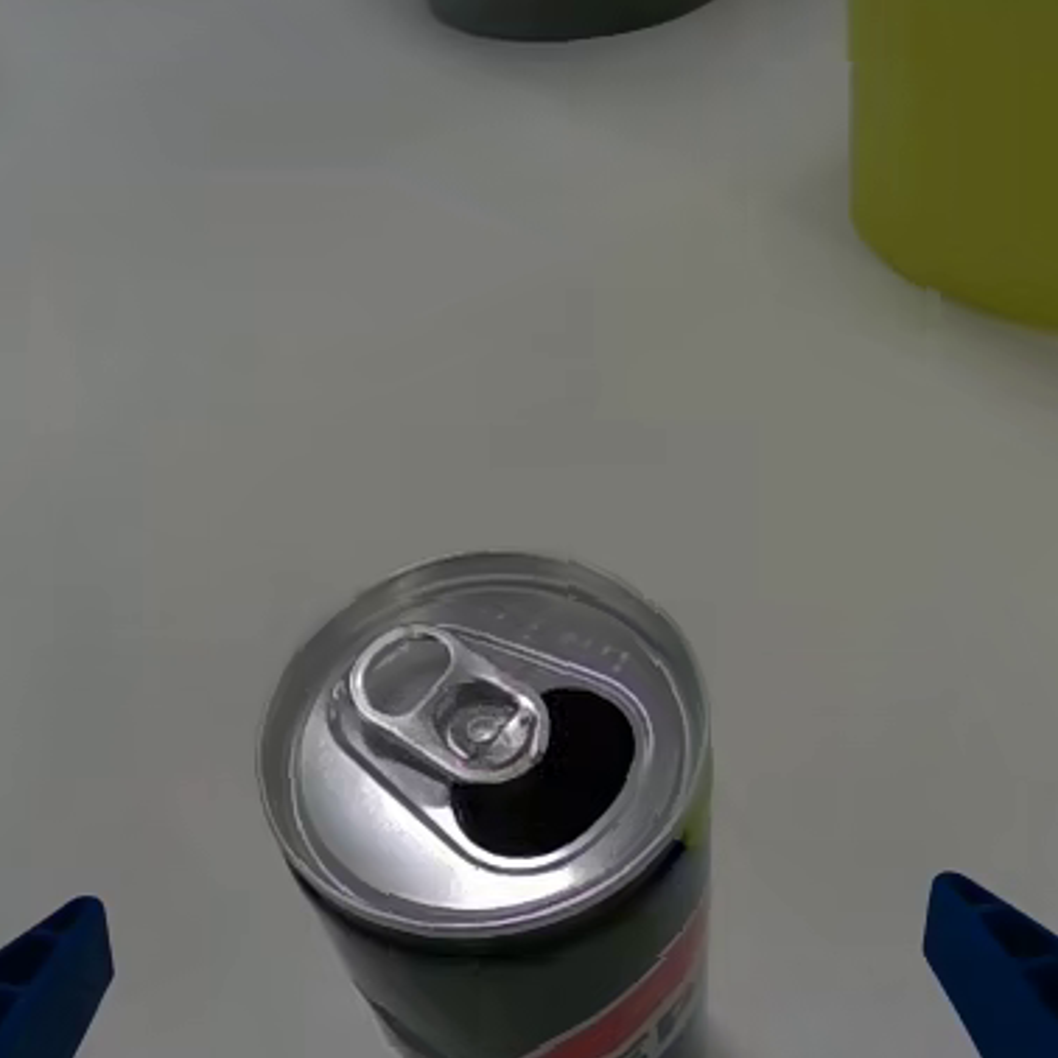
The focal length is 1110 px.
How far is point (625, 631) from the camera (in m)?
0.134
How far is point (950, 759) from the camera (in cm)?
23.0
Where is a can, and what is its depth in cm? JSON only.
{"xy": [508, 818], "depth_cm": 12.0}
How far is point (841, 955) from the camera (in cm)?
20.3
